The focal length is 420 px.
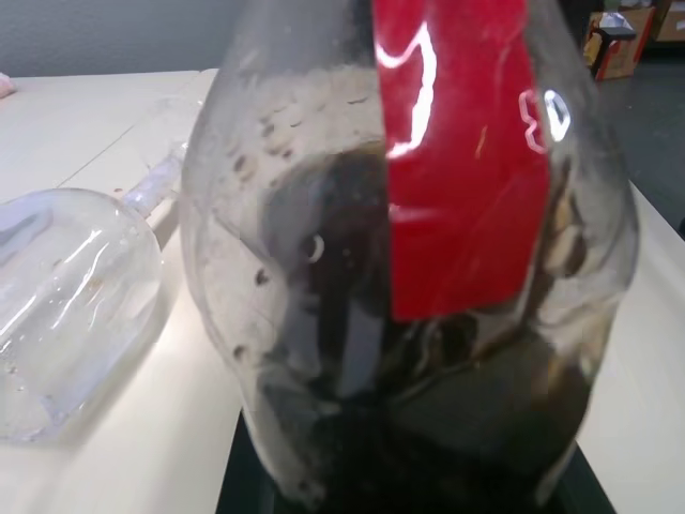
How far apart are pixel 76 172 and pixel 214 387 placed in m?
0.284

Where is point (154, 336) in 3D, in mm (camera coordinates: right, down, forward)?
(-95, 40, 214)

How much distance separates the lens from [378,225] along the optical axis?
0.099 meters

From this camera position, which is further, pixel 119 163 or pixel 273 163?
pixel 119 163

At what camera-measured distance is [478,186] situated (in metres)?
0.105

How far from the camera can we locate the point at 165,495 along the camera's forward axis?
154 mm

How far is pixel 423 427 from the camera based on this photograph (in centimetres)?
7.9

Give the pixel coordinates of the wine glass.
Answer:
(63, 311)

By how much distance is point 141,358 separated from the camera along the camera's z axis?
20.4 cm

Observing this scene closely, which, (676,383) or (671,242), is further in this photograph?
(671,242)

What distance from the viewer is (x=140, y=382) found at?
0.194 meters

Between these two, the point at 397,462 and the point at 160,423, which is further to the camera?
the point at 160,423

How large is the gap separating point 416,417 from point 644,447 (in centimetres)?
14.0

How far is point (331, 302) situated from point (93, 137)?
438 millimetres

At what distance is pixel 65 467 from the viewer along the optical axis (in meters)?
0.164

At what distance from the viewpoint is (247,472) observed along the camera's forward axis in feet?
0.217

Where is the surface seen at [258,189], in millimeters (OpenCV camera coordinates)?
(-24, -21, 124)

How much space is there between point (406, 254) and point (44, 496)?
0.544ft
